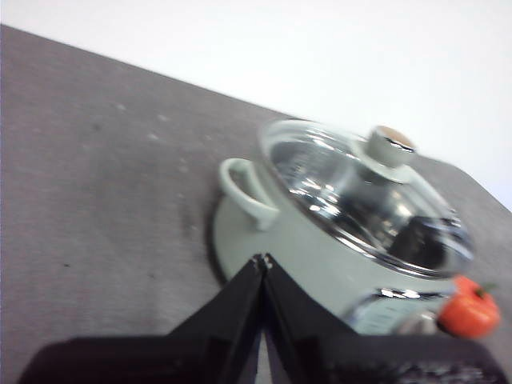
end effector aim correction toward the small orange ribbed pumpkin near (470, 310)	Right: 10.0 in; down: 8.6 in.
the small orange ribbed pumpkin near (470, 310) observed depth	17.5 in.
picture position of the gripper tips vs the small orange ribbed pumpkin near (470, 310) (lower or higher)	Higher.
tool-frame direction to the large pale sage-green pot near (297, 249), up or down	Down.
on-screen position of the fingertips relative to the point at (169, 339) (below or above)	Above.
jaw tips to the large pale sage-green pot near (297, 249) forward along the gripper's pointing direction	5.6 in.
